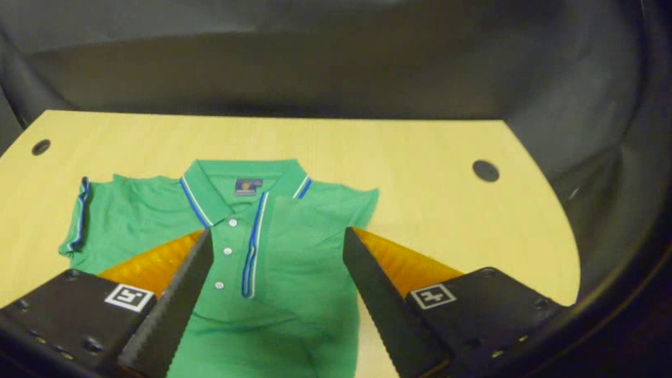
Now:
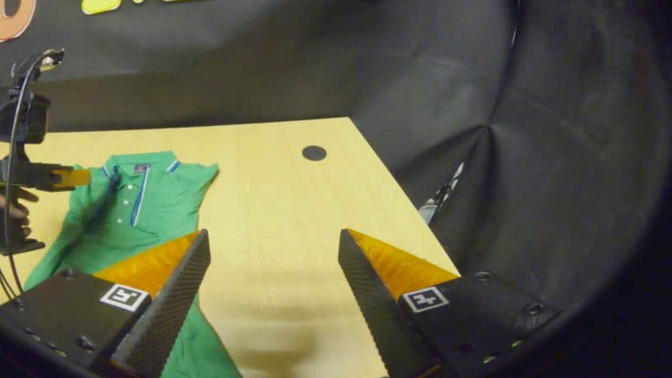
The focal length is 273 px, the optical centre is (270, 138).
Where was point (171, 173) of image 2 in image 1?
[302, 202]
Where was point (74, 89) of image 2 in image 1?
[145, 53]
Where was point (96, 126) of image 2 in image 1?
[172, 108]
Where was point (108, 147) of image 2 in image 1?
[189, 143]
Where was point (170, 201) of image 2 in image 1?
[308, 254]
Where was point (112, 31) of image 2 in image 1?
out of view
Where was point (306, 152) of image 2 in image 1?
[476, 168]
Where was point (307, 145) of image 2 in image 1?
[475, 159]
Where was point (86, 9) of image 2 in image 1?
out of view
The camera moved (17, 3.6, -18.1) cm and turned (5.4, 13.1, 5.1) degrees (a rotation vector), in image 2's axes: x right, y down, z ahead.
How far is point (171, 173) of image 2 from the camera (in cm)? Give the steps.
Same point in image 1: (302, 202)
Lens distortion: too large to triangulate
Estimated depth ~ 49.6 cm
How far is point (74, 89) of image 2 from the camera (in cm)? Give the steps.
Same point in image 1: (145, 53)
Lens distortion: too large to triangulate
Estimated depth ~ 54.0 cm
